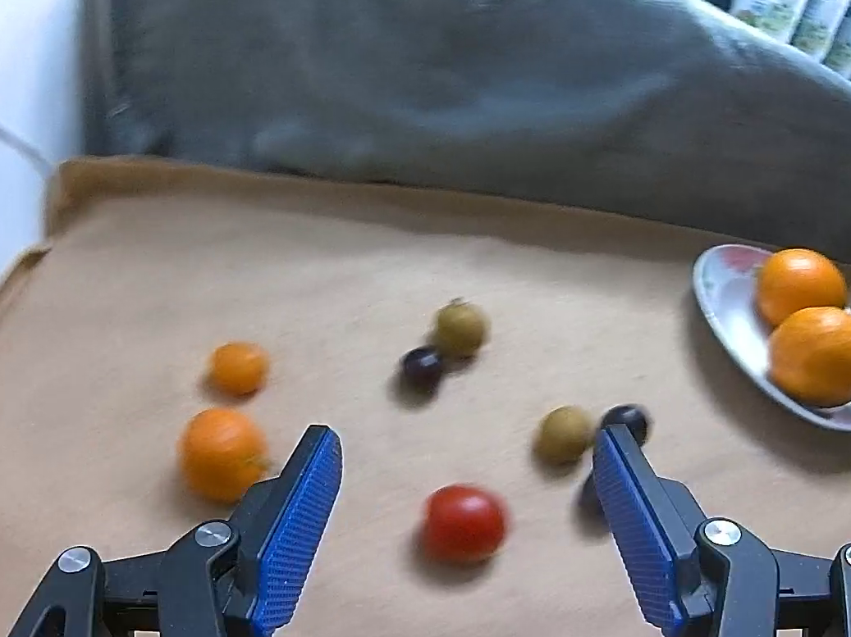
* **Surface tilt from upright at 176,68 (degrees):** 7
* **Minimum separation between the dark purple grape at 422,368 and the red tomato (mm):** 60
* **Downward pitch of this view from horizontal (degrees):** 44
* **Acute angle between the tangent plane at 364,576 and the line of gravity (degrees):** 90
